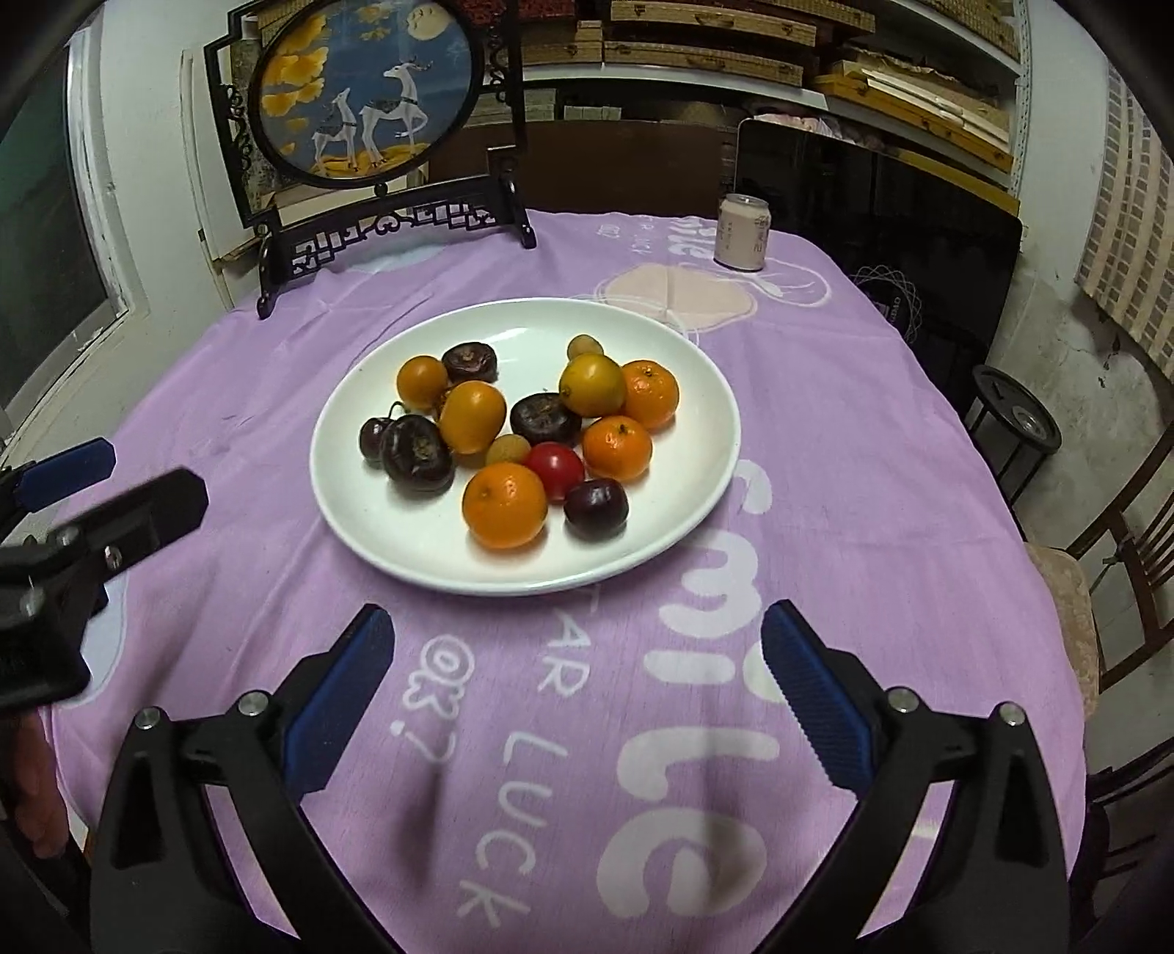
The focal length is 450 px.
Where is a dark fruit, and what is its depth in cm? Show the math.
Location: (596, 505)
Edge pixels: (565, 517), (627, 500)
Span in the image = sqrt((627 - 565)^2 + (517 - 500)^2) = 64 px
Physical span ≈ 3.1 cm
Distance from the camera = focal length * physical span / span in the image = 450 * 3.1 / 64 = 21.8 cm
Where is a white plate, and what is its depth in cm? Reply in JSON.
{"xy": [422, 541], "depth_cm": 22.6}
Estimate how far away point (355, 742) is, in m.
0.16
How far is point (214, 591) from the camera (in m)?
0.20
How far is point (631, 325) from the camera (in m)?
0.33
